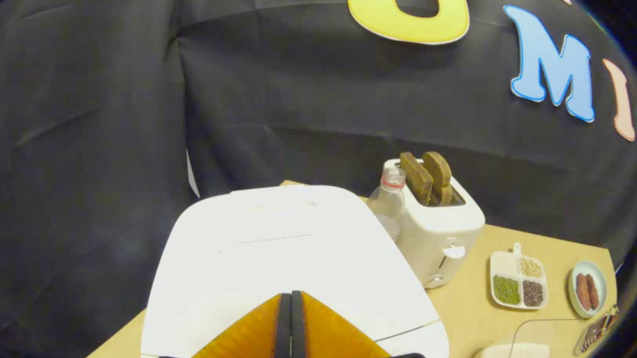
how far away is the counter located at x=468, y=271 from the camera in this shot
approximately 17.1 in

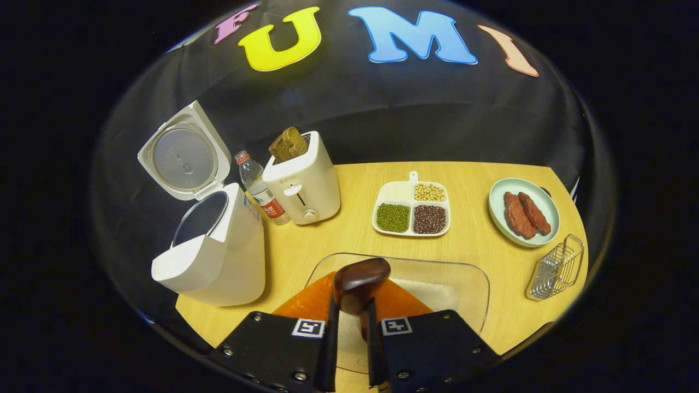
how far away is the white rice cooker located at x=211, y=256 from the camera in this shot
approximately 6.8 in

